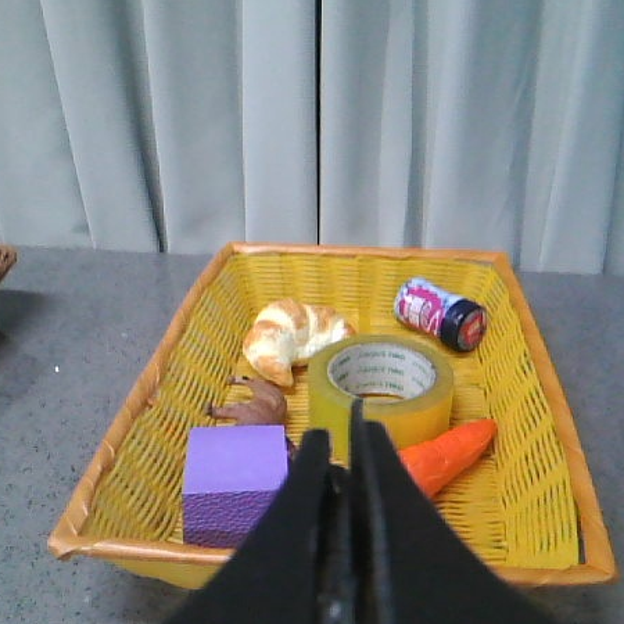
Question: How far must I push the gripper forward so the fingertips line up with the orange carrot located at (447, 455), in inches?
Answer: The orange carrot located at (447, 455): 11.5 inches.

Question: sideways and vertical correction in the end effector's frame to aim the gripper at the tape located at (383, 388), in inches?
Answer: To center the tape located at (383, 388) on the tool axis, the gripper moves 1.4 inches to the right and 7.9 inches down.

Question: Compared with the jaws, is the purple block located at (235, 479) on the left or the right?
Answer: I'm going with left.

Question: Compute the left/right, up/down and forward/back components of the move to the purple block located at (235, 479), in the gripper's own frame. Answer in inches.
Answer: The hand-frame displacement from the fingertips to the purple block located at (235, 479) is 2.4 inches to the left, 6.5 inches down and 9.0 inches forward.

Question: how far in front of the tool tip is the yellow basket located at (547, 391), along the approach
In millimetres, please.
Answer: About 323 millimetres, forward only.

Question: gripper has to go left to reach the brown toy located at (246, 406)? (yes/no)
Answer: Yes

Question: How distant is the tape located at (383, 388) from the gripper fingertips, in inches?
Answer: That's about 17.7 inches.

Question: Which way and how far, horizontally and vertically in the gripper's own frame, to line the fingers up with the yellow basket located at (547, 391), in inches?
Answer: To center the yellow basket located at (547, 391) on the tool axis, the gripper moves 5.6 inches to the right and 6.3 inches down.

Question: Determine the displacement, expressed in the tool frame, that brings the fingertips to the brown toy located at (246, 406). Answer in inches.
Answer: The TCP reaches the brown toy located at (246, 406) after a tool-frame translation of 2.7 inches to the left, 7.3 inches down and 13.5 inches forward.

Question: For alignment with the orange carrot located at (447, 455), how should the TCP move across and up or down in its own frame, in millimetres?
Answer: It's 72 millimetres to the right and 192 millimetres down in the gripper's frame.

